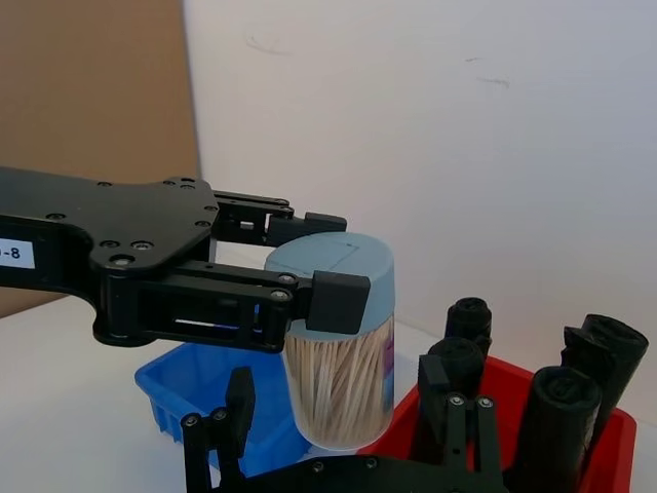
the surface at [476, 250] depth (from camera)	505 millimetres.
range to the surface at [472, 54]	436 millimetres.
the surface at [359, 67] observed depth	527 millimetres.
